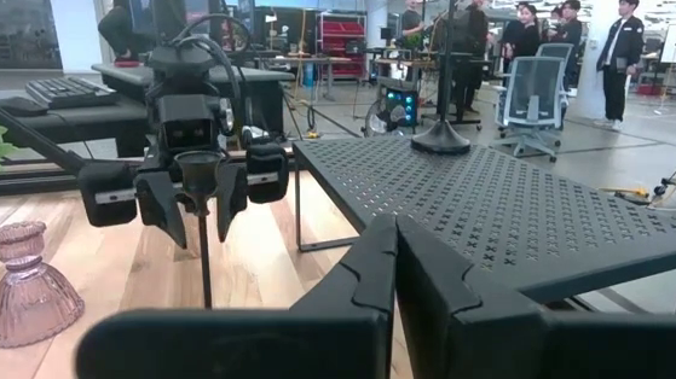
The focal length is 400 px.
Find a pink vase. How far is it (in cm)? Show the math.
Location: (38, 305)
Edge pixels: (34, 222), (35, 342)
Apparent span = √((35 - 34)² + (342 - 222)²) = 120 px
Real span ≈ 10.0 cm
Depth = focal length × real span / apparent span = 400 × 10.0 / 120 = 33.3 cm
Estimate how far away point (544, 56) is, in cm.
365.4
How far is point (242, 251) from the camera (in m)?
0.479
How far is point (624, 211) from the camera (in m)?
0.285
